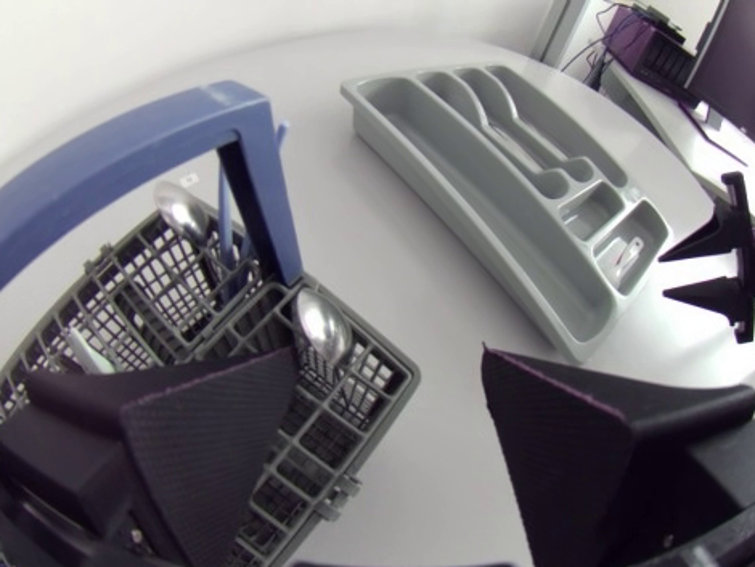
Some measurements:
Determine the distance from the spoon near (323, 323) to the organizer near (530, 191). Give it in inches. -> Approximately 10.3 in
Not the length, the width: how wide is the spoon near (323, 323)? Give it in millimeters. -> Approximately 16 mm
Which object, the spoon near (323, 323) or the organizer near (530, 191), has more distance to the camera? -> The organizer
